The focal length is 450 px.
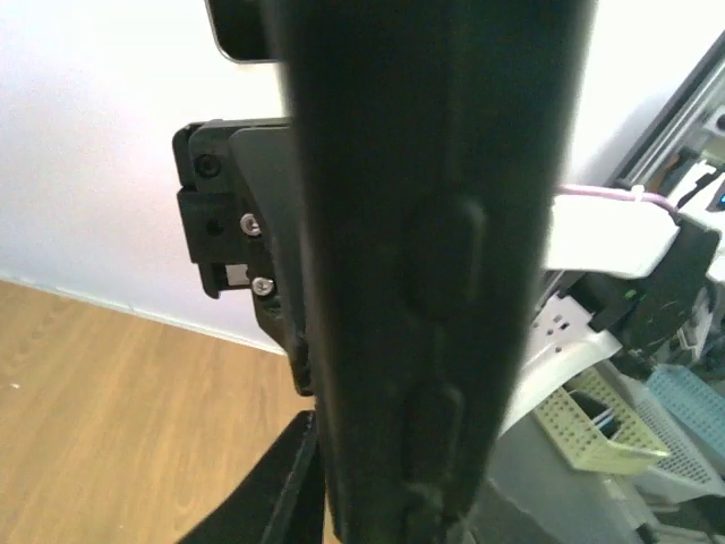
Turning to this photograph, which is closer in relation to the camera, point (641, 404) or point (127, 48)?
point (127, 48)

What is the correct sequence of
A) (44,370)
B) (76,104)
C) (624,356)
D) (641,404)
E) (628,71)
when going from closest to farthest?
(624,356) → (44,370) → (76,104) → (628,71) → (641,404)

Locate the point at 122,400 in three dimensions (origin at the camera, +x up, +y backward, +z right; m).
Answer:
(-0.142, -0.504, -0.272)

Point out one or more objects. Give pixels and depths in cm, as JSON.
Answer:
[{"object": "case", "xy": [431, 273], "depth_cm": 4.4}]

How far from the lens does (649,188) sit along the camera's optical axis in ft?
2.206

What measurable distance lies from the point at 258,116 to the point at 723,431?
144.5 cm

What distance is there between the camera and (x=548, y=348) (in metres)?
0.410

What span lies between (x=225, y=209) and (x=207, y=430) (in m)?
0.450

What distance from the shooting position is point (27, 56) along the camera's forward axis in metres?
0.499

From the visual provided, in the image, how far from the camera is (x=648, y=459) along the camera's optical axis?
2.614ft

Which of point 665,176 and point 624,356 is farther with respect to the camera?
point 665,176

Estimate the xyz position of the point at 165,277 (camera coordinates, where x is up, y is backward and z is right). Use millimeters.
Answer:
(0, -664, -292)

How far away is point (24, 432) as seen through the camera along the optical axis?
16.86 inches

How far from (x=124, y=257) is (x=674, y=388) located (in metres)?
1.464

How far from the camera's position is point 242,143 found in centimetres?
11.8

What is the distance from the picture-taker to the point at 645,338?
15.01 inches

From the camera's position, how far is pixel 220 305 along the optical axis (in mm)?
697

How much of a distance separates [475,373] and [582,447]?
85.6cm
